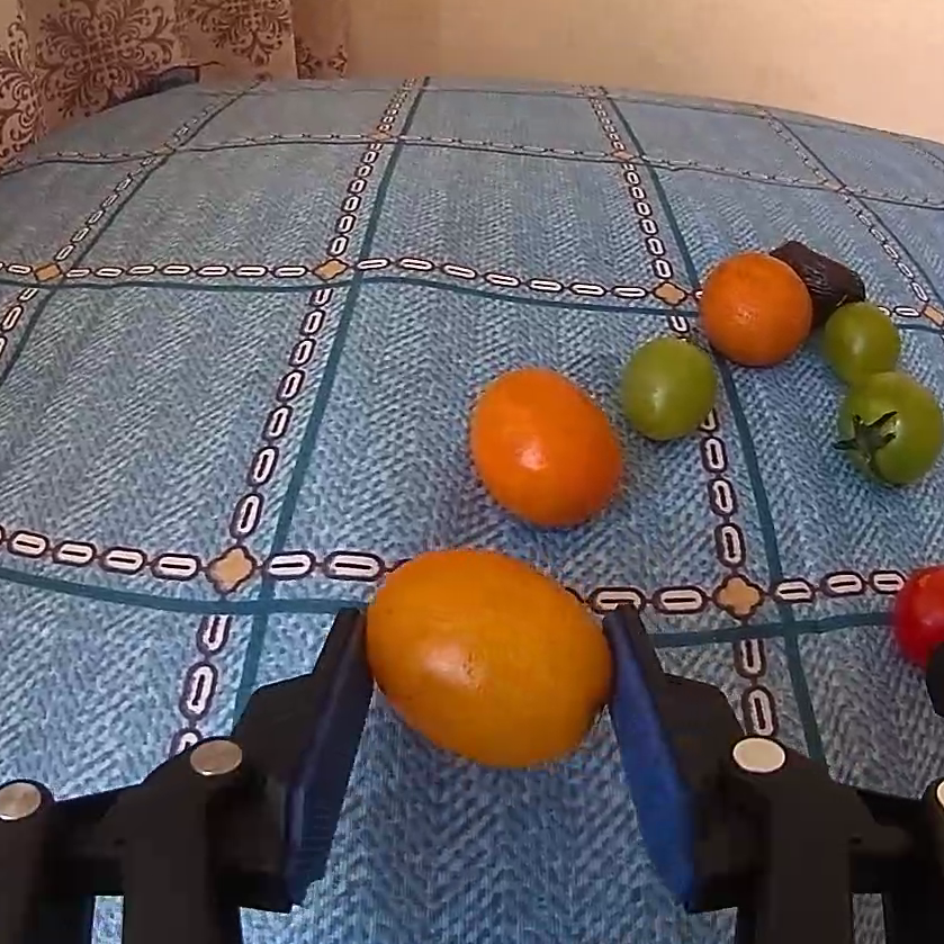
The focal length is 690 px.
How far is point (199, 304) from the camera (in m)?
0.231
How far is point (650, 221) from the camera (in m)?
0.287
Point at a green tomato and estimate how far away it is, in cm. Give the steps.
Pixel: (672, 383)
Opposite edges: (644, 434), (690, 343)
Size in the image = sqrt((690 - 644)^2 + (434 - 343)^2) = 102 px
True size: about 3.0 cm
Depth = focal length * true size / size in the image = 690 * 3.0 / 102 = 20.3 cm
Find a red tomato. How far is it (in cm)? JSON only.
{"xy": [941, 607], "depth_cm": 13.8}
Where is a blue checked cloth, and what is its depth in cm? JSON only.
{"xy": [159, 408], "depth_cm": 19.5}
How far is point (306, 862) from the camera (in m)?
0.071
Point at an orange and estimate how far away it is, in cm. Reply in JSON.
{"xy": [484, 652], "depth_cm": 10.3}
